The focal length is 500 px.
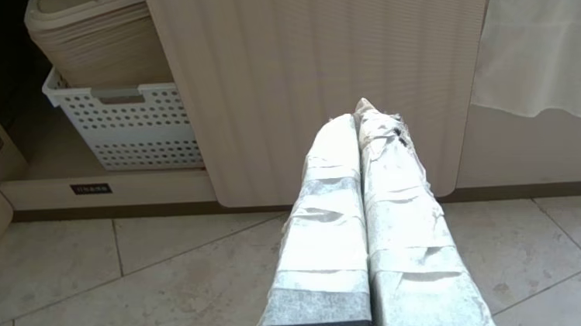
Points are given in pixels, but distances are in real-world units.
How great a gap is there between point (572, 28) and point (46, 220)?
953 millimetres

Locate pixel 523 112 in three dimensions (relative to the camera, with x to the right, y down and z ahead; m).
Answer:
(0.336, -0.072, 0.699)

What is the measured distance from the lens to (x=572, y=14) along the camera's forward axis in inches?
23.40

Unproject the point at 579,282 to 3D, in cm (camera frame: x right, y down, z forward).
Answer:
(45.0, 18.6, 74.9)

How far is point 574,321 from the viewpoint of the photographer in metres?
0.709

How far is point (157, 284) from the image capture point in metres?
0.860

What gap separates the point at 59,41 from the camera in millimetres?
753

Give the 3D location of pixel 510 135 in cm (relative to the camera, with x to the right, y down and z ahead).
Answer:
(34.1, -4.1, 75.2)

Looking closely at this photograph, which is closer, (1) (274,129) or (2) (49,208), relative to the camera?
(1) (274,129)

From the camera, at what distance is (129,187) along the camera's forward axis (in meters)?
0.900

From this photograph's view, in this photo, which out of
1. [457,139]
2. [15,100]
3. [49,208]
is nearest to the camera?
[457,139]

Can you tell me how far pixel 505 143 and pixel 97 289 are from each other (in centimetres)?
71.9

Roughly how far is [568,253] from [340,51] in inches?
19.93

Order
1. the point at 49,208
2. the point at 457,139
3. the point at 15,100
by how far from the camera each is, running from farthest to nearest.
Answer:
the point at 15,100 → the point at 49,208 → the point at 457,139

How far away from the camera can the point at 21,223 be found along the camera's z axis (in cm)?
98.7

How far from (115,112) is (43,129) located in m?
0.313

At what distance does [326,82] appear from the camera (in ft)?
2.242

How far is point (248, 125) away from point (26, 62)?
77.9 centimetres

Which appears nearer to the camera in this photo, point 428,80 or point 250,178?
point 428,80

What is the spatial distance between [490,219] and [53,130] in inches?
34.41

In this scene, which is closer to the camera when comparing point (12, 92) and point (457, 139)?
point (457, 139)

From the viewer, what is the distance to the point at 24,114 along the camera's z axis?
1092 mm

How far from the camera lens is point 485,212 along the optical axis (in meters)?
0.857
